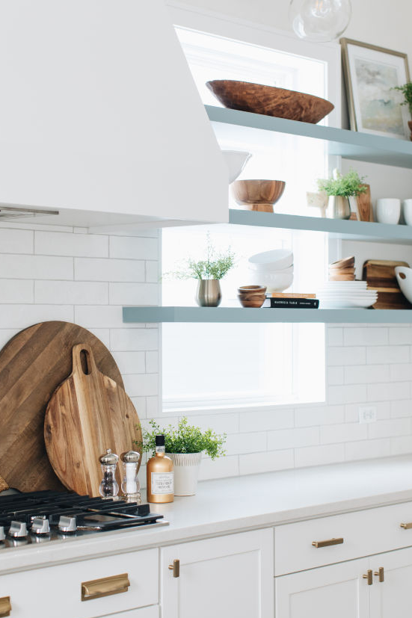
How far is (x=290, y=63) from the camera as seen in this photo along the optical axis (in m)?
3.41

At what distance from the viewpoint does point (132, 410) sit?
2.76 metres

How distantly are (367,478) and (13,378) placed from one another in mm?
1355

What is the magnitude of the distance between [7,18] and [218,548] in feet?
4.99

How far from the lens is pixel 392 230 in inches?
132

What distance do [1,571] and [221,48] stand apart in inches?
82.1

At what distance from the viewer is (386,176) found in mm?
3680

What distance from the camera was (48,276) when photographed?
2685 millimetres

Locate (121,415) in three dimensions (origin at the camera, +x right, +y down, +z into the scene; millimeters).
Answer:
(-275, 345, 2725)

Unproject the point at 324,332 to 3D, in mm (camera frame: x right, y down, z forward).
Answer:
(482, 94, 3424)

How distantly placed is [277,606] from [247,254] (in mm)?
1396

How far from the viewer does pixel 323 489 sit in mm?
2876

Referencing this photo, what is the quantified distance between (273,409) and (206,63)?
1.37 metres

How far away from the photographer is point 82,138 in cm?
208

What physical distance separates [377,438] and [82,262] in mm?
1578

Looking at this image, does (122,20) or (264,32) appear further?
(264,32)

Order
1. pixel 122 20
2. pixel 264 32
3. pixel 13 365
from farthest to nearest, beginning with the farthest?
pixel 264 32
pixel 13 365
pixel 122 20

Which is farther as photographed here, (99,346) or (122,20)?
(99,346)

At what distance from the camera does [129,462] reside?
2.53m

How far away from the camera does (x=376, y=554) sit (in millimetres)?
2799

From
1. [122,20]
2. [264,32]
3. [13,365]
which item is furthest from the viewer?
[264,32]

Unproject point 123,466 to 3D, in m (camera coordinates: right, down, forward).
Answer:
(-0.26, 0.50, 2.68)

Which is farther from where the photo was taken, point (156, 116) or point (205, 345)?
point (205, 345)
